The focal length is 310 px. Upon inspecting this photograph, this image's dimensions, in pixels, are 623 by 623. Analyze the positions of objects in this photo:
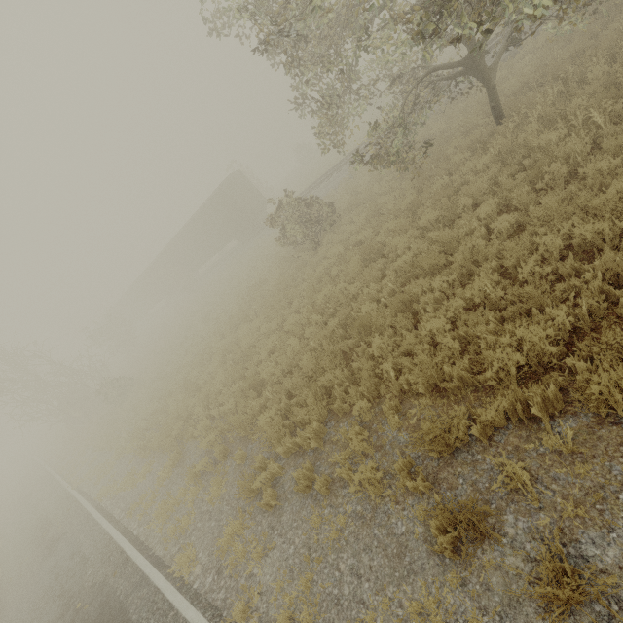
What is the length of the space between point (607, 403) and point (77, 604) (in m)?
11.8

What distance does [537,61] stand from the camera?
1100 cm

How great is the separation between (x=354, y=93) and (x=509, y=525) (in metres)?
11.6

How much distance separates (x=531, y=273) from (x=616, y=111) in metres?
4.73

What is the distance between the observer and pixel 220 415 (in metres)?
10.1

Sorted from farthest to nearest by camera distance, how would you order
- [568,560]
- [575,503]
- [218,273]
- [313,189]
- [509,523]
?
[218,273], [313,189], [509,523], [575,503], [568,560]

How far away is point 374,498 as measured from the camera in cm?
455

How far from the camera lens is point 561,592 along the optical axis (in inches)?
96.0

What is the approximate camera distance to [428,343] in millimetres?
5918

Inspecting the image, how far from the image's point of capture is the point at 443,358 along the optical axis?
5180 millimetres

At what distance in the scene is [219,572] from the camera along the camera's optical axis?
5586 mm

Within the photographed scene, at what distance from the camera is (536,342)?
407cm

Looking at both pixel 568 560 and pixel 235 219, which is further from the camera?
pixel 235 219

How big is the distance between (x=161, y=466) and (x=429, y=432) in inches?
386

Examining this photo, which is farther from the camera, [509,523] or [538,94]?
[538,94]

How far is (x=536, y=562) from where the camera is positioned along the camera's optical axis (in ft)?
9.87

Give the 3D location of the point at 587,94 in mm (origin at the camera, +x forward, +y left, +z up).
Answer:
(7414, -6568, 5155)

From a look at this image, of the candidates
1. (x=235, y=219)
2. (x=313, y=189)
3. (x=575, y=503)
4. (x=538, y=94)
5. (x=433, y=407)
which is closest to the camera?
(x=575, y=503)

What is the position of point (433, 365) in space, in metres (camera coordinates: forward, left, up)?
(5.13, -2.01, -0.89)

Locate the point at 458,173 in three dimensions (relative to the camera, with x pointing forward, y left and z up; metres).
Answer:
(9.35, -4.40, 4.14)

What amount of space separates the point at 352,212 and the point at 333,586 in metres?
12.6

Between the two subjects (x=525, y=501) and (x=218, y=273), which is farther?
(x=218, y=273)
